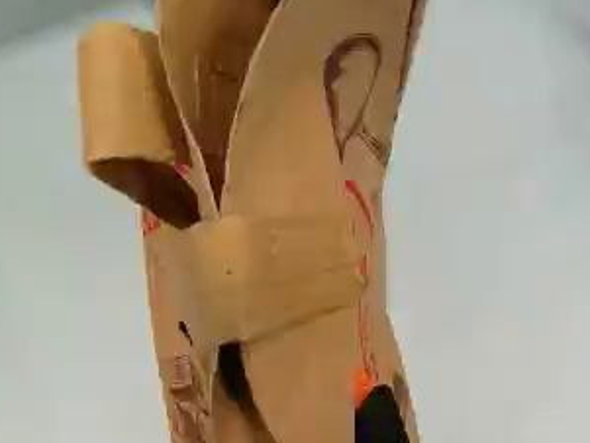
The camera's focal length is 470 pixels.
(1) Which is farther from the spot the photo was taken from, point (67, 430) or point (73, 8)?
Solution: Point (73, 8) is more distant.
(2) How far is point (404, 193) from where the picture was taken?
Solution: Point (404, 193) sits about 67.5 cm away.
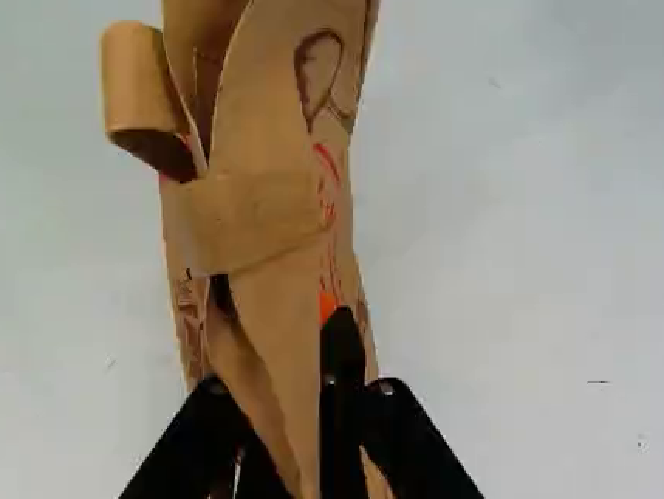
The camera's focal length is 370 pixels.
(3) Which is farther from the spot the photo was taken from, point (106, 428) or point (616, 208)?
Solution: Point (616, 208) is more distant.
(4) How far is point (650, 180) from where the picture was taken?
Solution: Point (650, 180) sits about 56.7 cm away.
